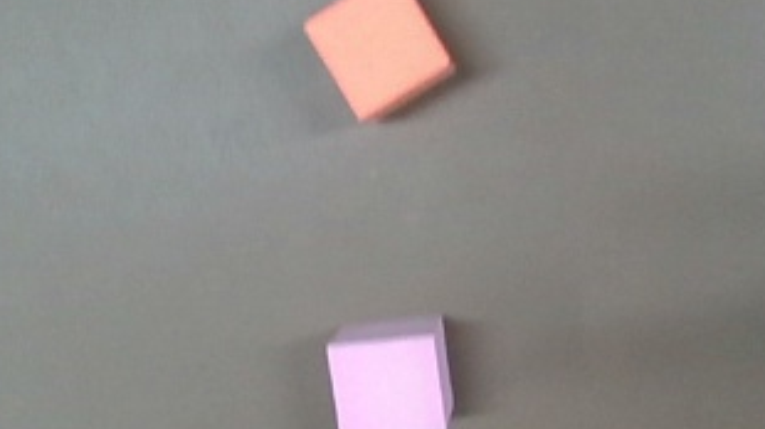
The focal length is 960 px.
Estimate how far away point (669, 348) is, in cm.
60.3
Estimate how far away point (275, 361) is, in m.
0.616
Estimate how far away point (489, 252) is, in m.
0.599
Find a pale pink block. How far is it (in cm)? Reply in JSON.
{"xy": [388, 363], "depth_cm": 55.2}
